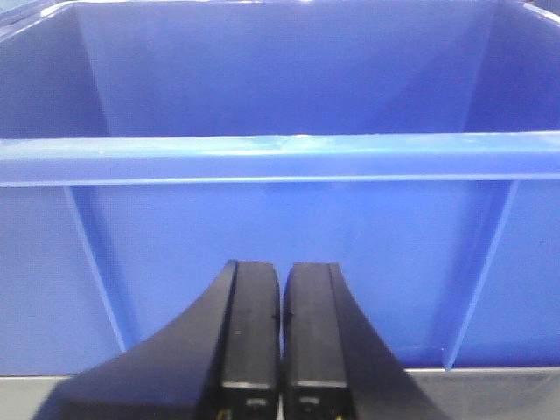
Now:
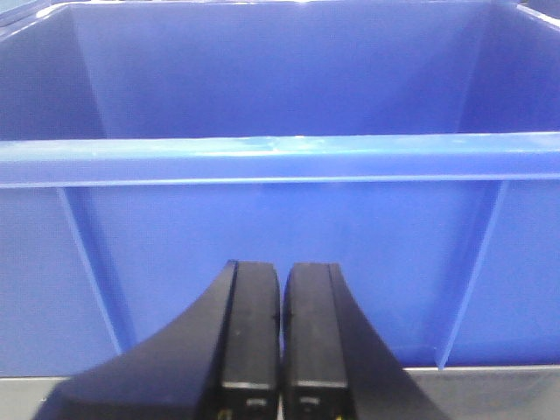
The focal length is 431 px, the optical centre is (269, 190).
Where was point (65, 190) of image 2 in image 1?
[70, 188]
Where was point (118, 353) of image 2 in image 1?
[122, 351]
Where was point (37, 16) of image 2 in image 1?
[41, 14]
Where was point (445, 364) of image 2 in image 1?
[453, 365]
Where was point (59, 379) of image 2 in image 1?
[61, 378]
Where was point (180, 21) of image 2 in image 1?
[184, 19]
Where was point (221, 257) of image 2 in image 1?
[226, 257]
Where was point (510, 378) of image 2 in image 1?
[516, 380]
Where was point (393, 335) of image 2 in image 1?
[398, 336]
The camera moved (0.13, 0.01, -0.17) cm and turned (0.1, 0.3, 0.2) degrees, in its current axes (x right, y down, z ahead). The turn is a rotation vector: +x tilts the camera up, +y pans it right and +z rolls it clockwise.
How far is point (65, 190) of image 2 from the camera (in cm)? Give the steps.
Match in image 1: (70, 188)
Lens distortion: small
Without the rotation = (70, 188) rotated by (-0.1, -0.3, -0.2) degrees = (67, 189)
Shift in x = 67 - 65 = 2 px, too small to triangulate
Depth by eye ≈ 19.5 cm
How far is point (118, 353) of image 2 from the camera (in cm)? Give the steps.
Match in image 1: (122, 351)
Lens distortion: small
Without the rotation = (122, 351) rotated by (-0.1, -0.3, -0.2) degrees = (120, 353)
Shift in x = 120 - 118 = 2 px, too small to triangulate
Depth by eye ≈ 25.9 cm
